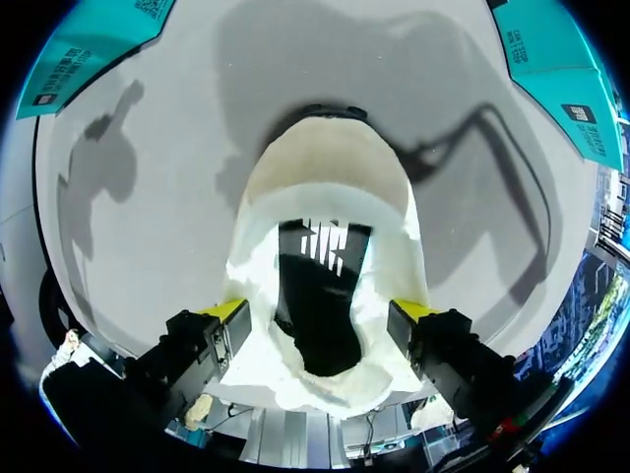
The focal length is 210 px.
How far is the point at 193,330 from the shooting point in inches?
2.46

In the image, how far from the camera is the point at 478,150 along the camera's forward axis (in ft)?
0.493

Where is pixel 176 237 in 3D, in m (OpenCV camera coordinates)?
(-0.144, 0.011, 0.175)

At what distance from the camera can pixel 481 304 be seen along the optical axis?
0.709 ft

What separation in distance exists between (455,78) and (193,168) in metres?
0.254

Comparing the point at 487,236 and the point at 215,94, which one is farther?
the point at 487,236

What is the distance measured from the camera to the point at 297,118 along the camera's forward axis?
144 mm

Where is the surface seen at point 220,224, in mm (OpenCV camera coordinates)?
(-88, -2, 171)

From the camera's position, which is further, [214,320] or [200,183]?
[200,183]

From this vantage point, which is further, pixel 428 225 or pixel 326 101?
pixel 428 225

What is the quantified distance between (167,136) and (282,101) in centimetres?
11.2

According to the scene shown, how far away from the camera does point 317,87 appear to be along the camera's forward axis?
0.136 m

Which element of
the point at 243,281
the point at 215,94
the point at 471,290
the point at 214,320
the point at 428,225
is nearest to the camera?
the point at 214,320

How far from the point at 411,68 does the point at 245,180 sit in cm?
17.3

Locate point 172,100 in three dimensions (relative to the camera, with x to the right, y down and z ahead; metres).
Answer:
(-0.135, -0.117, 0.130)

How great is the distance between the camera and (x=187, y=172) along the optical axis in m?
0.155

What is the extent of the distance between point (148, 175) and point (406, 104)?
0.248 m

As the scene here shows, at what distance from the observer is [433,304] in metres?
0.208

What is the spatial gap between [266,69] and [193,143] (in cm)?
8.7

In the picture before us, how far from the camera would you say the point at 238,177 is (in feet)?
0.520

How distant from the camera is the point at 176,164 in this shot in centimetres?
15.1

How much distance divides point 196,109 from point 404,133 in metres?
0.177

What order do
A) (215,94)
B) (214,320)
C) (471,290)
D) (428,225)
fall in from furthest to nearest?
(471,290) > (428,225) > (215,94) > (214,320)
